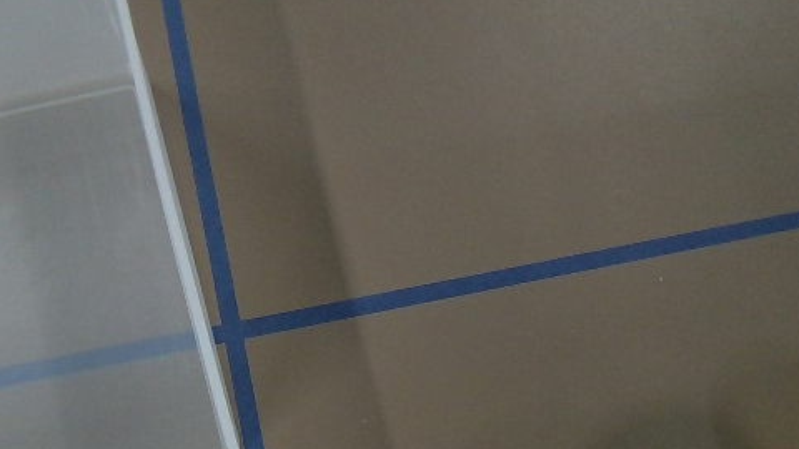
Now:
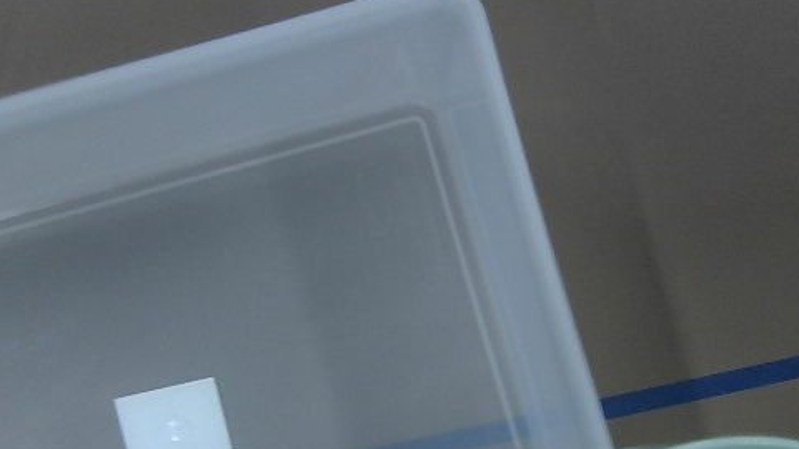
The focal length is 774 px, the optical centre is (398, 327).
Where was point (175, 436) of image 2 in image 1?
out of view
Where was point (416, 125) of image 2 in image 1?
[131, 92]
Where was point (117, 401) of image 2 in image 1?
out of view
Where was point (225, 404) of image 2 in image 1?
out of view
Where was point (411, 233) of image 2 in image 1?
[117, 178]
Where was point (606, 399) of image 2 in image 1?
[278, 317]
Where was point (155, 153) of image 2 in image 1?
out of view
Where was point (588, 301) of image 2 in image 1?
[264, 237]
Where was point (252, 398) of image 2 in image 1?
out of view
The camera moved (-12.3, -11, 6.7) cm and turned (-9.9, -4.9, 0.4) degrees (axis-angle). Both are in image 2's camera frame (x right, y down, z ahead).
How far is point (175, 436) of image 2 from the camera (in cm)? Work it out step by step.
In image 1: out of view, so can't triangulate
Estimated depth ≈ 34.2 cm
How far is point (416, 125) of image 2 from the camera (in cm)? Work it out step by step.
In image 1: (131, 92)
Lens distortion: small
Without the rotation = (131, 92) rotated by (9.9, 4.9, -0.4) degrees = (185, -53)
Disparity in x = 185 − 416 = -231 px
Pixels from centre = 185 − 398 = -213 px
Depth = (focal length × move right − pixels from centre × move ahead) ÷ disparity = (774 × (-12.3) − (-213) × 6.7) ÷ (-231) = (-9520.2 − (-1427.1)) ÷ (-231) = -8093.1 ÷ (-231) = 35.0 cm
